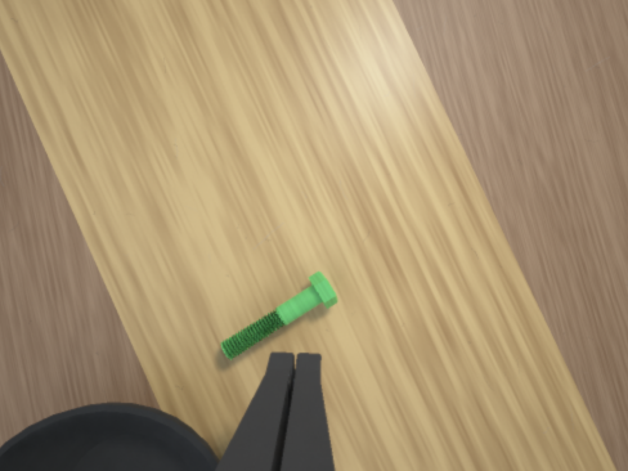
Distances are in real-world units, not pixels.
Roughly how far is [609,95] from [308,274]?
24.3cm

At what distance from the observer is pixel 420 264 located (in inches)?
8.77

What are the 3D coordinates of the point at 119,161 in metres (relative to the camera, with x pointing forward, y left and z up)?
(0.210, 0.116, 0.044)

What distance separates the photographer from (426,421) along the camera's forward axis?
0.215 meters

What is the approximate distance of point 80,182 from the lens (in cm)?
20.7

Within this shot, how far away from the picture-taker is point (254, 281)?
212 millimetres

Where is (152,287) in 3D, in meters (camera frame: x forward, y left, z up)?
(0.206, 0.094, -0.030)

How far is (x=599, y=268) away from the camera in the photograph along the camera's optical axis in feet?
0.770

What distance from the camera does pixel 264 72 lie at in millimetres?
223

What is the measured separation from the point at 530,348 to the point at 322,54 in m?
0.231

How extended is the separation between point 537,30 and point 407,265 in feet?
0.617

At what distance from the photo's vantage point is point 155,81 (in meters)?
0.216

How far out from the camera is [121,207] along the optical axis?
0.208 metres

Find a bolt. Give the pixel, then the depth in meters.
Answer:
(282, 315), 0.197 meters

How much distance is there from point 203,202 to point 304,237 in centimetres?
6.4
